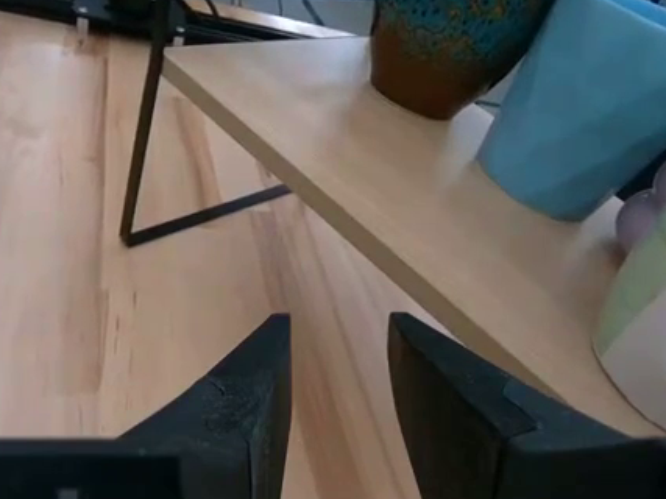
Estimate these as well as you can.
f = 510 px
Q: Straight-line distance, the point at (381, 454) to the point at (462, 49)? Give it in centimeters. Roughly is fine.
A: 24cm.
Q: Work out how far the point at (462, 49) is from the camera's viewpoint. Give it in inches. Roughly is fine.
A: 11in.
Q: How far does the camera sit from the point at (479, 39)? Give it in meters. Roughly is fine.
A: 0.27m.
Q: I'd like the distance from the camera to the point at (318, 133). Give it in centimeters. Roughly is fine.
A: 26cm.
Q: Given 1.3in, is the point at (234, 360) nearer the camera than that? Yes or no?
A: No.
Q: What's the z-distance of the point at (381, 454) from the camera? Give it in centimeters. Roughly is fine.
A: 31cm.
